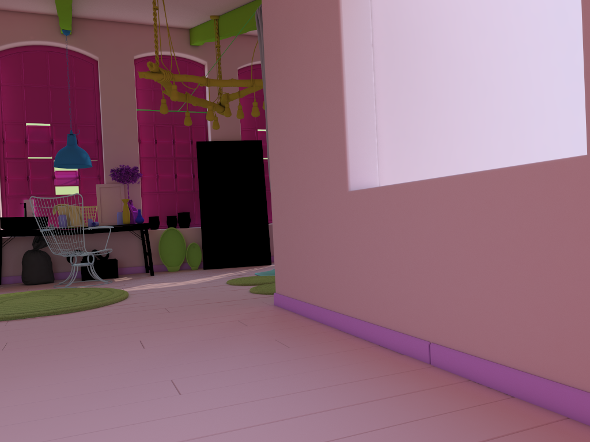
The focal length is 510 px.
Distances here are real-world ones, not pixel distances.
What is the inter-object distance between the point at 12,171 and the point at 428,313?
748cm

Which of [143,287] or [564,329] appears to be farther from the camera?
[143,287]

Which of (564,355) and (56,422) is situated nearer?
(564,355)

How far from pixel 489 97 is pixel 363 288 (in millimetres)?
1833

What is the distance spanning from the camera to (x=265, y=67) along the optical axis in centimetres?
454

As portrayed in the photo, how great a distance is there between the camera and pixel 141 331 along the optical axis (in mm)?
3695

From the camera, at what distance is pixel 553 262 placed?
6.15 feet

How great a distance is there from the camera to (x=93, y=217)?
25.6ft

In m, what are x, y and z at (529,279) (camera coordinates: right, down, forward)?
(0.91, 0.21, 1.98)

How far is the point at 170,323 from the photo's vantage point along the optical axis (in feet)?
13.0

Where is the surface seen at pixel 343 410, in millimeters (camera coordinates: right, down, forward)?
(191, 722, 2006)

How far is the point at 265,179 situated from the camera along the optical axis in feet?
31.3

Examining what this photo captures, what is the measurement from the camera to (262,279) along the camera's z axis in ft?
21.0

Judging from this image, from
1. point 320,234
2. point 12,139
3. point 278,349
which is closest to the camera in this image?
point 278,349

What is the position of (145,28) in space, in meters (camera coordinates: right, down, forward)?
(-2.49, -3.31, 8.51)

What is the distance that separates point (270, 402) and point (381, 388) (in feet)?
1.62

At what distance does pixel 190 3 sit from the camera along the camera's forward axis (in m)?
6.16

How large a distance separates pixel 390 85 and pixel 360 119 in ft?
1.29

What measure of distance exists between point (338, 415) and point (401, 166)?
6.63 feet

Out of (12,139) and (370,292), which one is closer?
(370,292)

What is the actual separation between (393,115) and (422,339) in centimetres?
160

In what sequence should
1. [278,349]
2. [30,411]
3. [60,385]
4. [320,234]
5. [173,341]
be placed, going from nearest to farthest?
1. [30,411]
2. [60,385]
3. [278,349]
4. [173,341]
5. [320,234]

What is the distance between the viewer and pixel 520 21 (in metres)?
3.96
